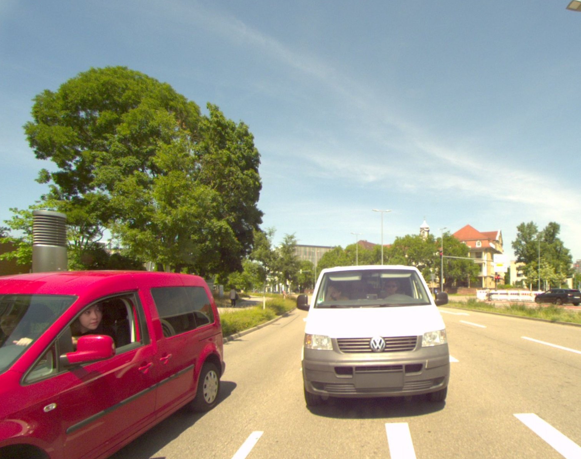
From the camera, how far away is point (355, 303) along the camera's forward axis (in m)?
5.77

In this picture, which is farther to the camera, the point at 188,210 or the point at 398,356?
the point at 188,210

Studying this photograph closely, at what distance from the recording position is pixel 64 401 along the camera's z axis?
2696mm

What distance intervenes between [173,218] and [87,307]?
6350 millimetres

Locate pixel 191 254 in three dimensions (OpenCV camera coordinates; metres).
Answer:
(-2.59, 0.75, 10.45)

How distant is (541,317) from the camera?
1298 cm

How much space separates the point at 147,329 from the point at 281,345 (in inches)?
300

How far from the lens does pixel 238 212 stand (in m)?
32.4

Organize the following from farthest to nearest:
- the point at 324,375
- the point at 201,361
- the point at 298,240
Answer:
the point at 298,240
the point at 201,361
the point at 324,375

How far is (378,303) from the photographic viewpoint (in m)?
6.60

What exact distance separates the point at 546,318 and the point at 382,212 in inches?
1361

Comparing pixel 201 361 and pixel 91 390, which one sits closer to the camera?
pixel 91 390

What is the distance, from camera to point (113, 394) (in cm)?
306

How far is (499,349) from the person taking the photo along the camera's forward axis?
7822 mm

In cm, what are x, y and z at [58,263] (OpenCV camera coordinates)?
(-819, 141, 1487)

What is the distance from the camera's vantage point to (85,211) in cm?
3414

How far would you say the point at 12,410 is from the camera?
7.79 ft

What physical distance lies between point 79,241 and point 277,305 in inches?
433

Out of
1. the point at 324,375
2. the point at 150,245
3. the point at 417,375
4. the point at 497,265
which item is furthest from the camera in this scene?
the point at 497,265

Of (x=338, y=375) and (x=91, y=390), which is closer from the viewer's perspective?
(x=91, y=390)

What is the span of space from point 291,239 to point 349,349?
2989 cm

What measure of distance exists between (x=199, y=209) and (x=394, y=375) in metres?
7.72

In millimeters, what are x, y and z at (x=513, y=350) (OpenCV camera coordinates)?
(5604, 2978, 7572)
